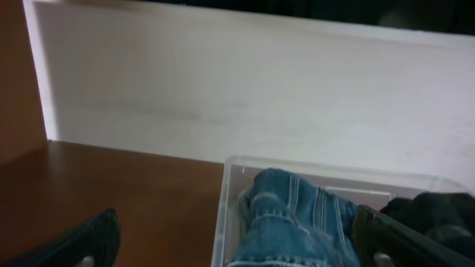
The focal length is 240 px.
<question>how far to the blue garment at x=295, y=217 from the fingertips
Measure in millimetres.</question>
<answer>195 mm</answer>
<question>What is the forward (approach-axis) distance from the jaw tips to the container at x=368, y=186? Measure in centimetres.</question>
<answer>25.6 cm</answer>
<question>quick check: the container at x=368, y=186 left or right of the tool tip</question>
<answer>Right</answer>
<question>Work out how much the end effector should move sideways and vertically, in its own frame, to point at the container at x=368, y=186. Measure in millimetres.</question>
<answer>Right by 221 mm, down by 187 mm</answer>
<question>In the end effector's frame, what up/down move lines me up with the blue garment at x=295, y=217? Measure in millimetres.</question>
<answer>Down by 130 mm</answer>
